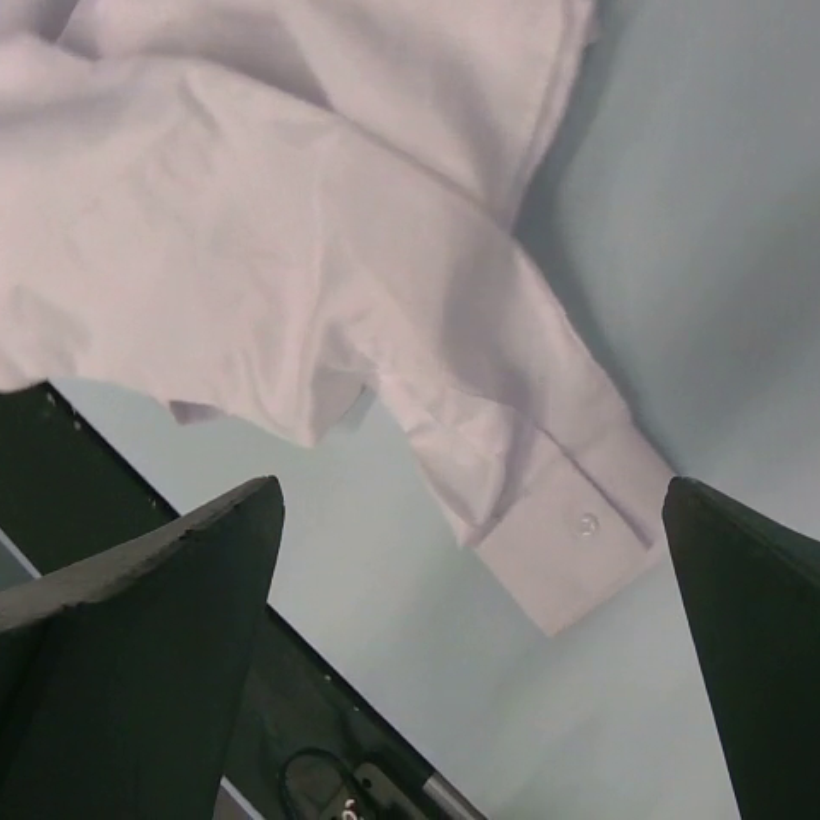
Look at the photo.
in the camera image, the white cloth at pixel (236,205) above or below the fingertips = above
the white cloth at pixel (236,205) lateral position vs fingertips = left: 9.9 centimeters
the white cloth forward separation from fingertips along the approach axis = 16.0 centimeters
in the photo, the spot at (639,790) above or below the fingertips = below
